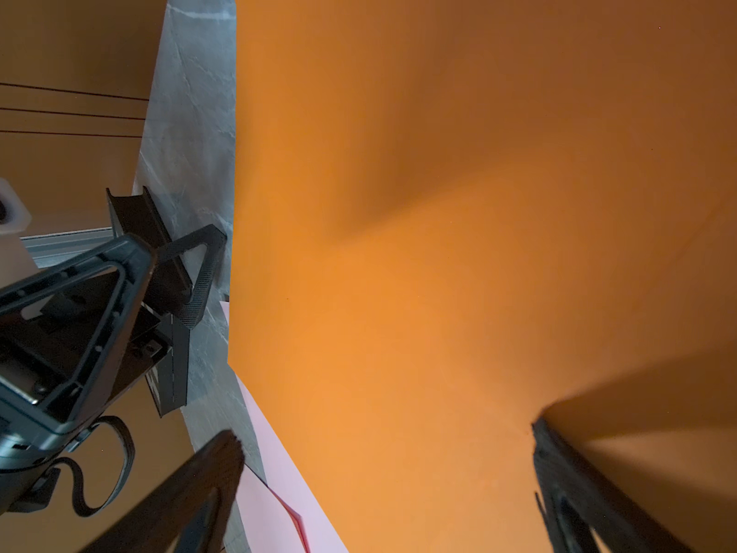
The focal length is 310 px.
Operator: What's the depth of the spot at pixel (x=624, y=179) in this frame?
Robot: approximately 6.8 centimetres
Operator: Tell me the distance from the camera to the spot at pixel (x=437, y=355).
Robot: approximately 11.7 centimetres
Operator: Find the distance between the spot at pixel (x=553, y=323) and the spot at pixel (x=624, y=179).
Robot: approximately 3.9 centimetres
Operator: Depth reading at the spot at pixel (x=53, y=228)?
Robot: approximately 55.5 centimetres
